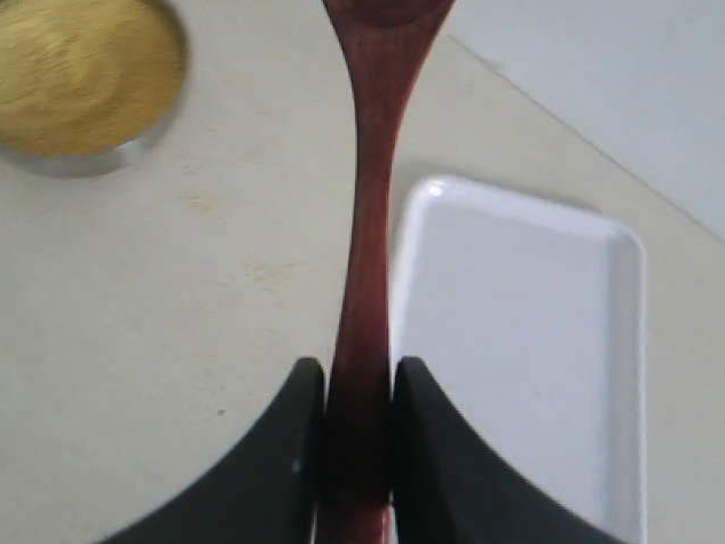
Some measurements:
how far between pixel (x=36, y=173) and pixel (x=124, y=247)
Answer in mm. approximately 77 mm
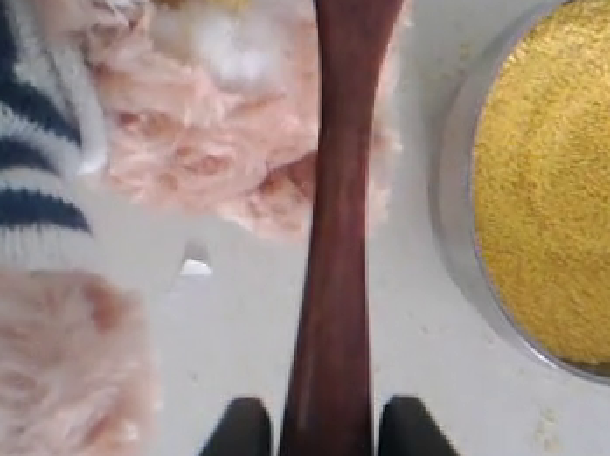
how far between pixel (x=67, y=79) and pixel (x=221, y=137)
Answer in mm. approximately 39 mm
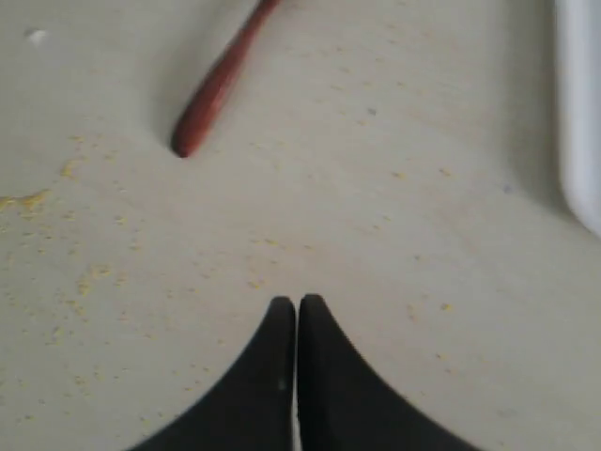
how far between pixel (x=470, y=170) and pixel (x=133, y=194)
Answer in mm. approximately 183 mm
